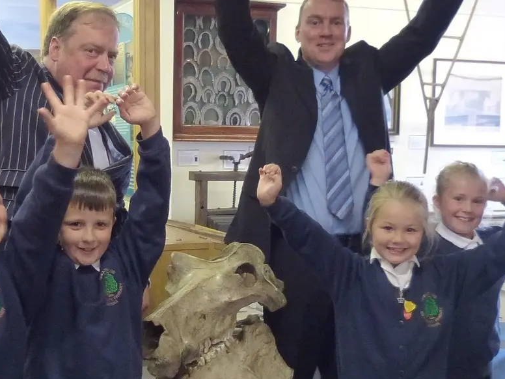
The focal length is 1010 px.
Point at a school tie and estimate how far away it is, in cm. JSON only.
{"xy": [335, 154], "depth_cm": 270.9}
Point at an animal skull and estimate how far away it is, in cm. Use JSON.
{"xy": [213, 335], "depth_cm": 260.2}
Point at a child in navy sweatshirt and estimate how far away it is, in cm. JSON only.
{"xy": [99, 288], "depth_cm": 235.1}
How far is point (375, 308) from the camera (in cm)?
253.8
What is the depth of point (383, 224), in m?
2.563
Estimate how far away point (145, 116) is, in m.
2.391
